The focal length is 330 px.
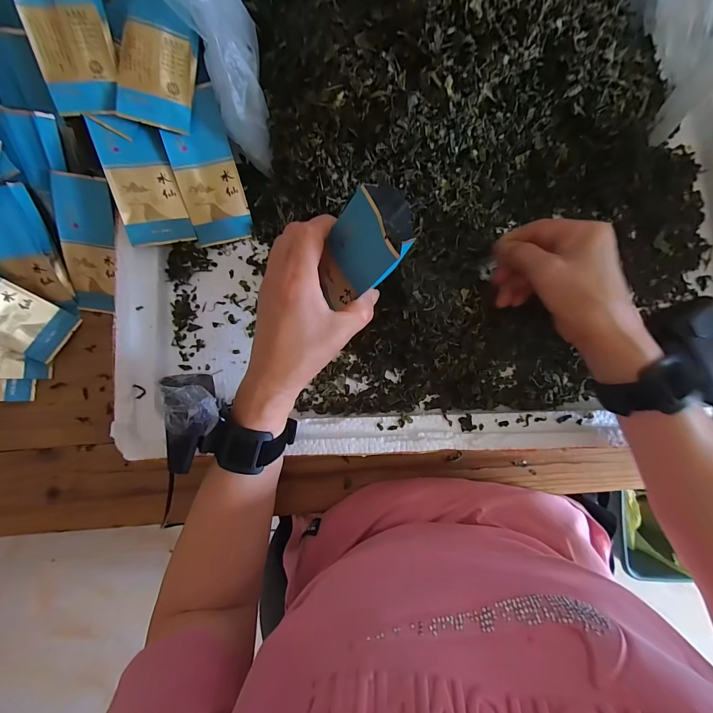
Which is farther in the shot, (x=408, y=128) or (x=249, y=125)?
(x=249, y=125)

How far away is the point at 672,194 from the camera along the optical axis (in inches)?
12.68

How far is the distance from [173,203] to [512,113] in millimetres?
308

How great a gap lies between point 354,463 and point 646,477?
241mm

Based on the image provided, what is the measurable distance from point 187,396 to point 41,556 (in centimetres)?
109.6

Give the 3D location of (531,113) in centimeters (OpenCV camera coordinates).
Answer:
(14.6, -20.3, 27.8)

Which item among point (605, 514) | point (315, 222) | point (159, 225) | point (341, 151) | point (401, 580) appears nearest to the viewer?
point (401, 580)

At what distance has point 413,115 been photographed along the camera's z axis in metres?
0.25

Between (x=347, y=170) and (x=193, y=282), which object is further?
(x=193, y=282)

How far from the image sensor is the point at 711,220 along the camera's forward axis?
0.32m

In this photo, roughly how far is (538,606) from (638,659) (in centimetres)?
4.1

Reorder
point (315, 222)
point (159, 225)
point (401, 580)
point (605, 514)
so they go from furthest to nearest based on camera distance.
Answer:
point (605, 514) > point (159, 225) > point (315, 222) > point (401, 580)

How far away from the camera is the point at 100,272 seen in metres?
0.33

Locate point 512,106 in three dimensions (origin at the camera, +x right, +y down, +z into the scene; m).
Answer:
(0.128, -0.205, 0.273)

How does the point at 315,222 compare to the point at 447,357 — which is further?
the point at 447,357

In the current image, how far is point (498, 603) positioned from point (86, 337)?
1.393 ft

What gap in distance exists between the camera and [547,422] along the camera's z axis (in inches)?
11.70

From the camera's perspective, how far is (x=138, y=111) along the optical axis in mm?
279

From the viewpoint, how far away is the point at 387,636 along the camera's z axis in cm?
16.6

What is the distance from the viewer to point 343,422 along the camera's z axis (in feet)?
0.99

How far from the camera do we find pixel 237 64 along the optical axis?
26.0 cm

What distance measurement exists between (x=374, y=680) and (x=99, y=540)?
4.464ft

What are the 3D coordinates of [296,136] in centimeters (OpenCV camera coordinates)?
(-5.0, -18.2, 27.6)
